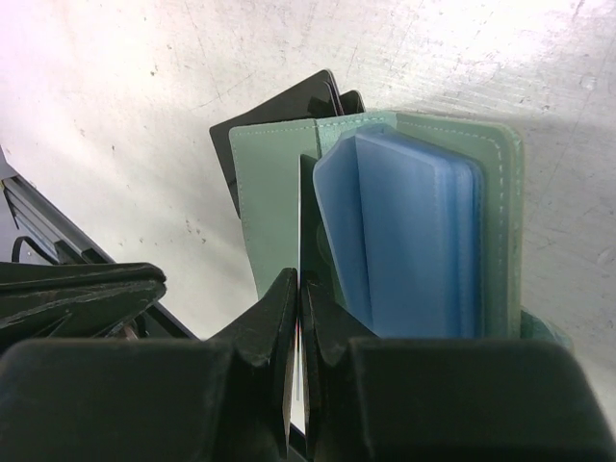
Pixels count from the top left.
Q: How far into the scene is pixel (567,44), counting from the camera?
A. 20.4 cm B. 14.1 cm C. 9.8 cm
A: C
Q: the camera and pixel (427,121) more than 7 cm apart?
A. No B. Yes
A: B
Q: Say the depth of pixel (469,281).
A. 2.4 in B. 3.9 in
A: B
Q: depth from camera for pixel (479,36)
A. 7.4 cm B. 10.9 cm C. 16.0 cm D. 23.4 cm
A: B
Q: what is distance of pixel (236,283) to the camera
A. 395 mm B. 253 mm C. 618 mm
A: B
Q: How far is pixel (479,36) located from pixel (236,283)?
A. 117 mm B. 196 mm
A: B
